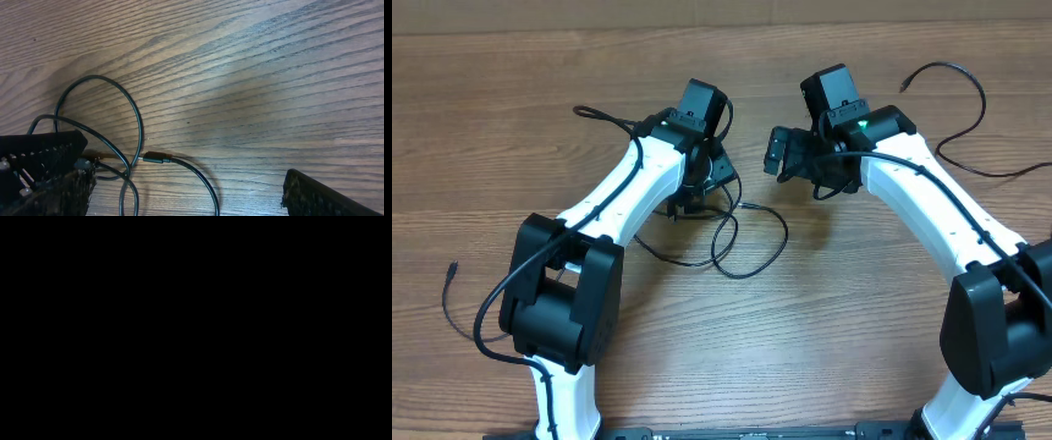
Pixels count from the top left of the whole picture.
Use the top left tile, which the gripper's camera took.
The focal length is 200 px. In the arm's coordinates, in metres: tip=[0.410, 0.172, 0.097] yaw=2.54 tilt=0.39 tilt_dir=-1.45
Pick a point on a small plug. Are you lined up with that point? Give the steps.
Small plug: at (157, 158)
Going straight down, the gripper lands at: (218, 128)
Gap right in the picture ~ -0.065 m
Gap up in the picture ~ -0.038 m
Picture right, in the arm's axes = (cos(yaw), sin(yaw)) = (cos(2.54), sin(2.54)) = (-0.824, 0.566)
Picture up, in the arm's axes = (-sin(yaw), cos(yaw)) = (-0.566, -0.824)
Move = gap right * picture right + gap up * picture up = -0.065 * (-0.824, 0.566) + (-0.038) * (-0.566, -0.824) = (0.075, -0.005) m
Goal = tip + move = (0.410, 0.172) + (0.075, -0.005) = (0.485, 0.167) m
Distance to move = sqrt(0.075**2 + (-0.005)**2) = 0.075 m
Lined up (within 0.02 m)? 0.075 >= 0.02, so no
